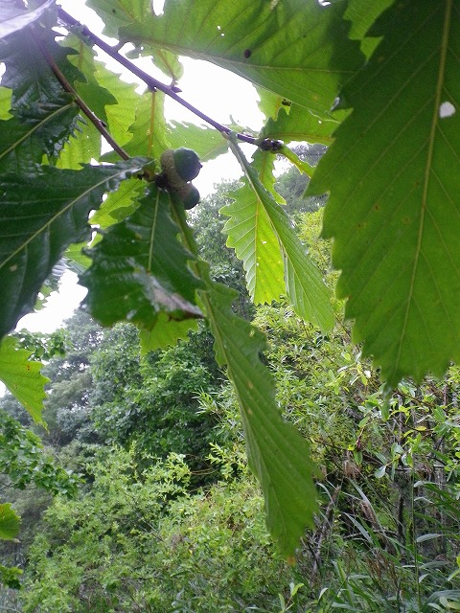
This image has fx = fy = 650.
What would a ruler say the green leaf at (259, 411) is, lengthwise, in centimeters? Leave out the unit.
17.9
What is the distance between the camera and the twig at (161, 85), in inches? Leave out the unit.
14.6
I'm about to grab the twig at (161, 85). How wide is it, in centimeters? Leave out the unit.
0.4
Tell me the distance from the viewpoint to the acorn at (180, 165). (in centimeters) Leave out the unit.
32.1
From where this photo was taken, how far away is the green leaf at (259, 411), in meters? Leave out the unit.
0.306
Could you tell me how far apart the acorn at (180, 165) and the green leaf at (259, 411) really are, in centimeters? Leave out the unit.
12.7
